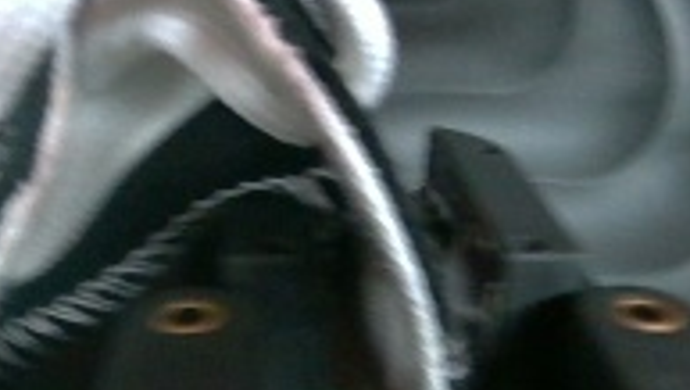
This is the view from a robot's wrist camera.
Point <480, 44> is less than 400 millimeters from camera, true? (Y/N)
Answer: Y
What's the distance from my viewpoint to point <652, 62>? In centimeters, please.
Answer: About 18.7 centimeters
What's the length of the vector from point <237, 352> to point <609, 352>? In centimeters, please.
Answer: About 3.3 centimeters
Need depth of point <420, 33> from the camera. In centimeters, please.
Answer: About 17.8 centimeters
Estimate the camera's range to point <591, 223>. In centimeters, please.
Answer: About 18.5 centimeters
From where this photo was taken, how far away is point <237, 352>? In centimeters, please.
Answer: About 6.8 centimeters
